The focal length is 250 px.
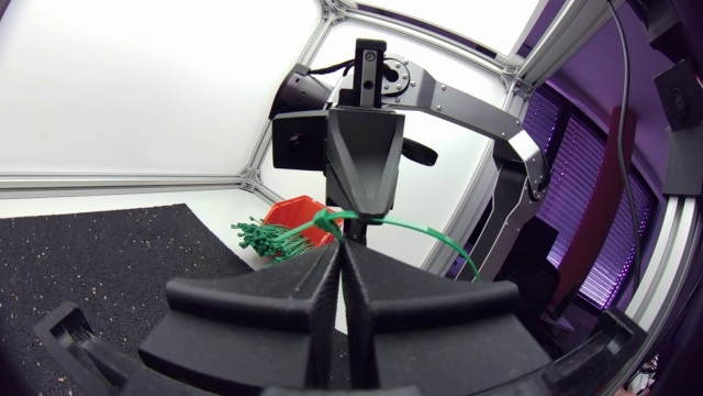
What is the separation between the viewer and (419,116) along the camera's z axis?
746mm

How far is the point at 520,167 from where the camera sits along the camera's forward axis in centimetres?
28.4

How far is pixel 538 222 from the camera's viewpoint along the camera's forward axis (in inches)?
53.49

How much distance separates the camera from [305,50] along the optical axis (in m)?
0.837

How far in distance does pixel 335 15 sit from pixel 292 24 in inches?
7.35

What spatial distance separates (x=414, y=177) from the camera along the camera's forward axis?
0.754 meters

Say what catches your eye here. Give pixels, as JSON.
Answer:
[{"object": "green cable tie", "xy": [423, 230]}]

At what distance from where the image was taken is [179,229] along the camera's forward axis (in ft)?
1.457

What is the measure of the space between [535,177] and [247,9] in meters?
0.757

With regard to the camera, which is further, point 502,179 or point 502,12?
point 502,12

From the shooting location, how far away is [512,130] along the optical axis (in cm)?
27.0

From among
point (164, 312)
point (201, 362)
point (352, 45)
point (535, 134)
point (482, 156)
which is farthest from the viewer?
point (535, 134)

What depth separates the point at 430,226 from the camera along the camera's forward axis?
0.743m

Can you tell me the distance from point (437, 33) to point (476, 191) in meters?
0.531

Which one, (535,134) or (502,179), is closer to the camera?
(502,179)

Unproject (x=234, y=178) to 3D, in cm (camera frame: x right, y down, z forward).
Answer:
(-37.7, -0.3, 82.6)

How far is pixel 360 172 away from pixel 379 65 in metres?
0.081

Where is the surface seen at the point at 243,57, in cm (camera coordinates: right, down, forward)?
(-29.0, -36.1, 63.7)
